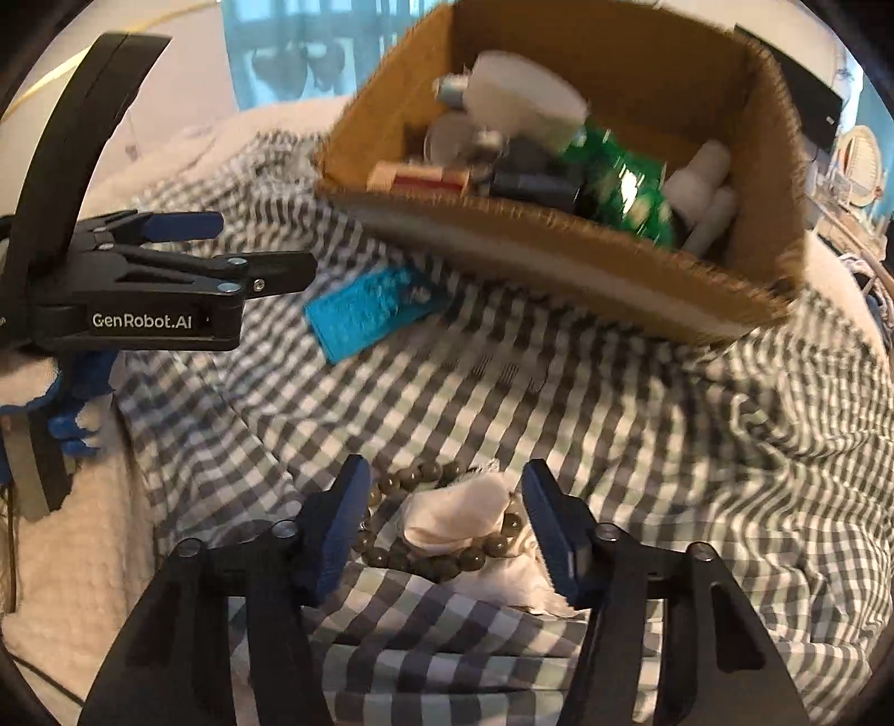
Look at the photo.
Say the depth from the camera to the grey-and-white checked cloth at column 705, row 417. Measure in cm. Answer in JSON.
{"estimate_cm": 17.1}
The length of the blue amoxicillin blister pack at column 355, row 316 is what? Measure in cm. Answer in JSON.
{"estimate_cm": 9.4}
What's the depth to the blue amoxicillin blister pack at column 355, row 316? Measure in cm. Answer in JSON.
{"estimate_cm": 24.2}
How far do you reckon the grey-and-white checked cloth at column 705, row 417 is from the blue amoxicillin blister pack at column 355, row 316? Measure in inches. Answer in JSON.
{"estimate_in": 9.8}
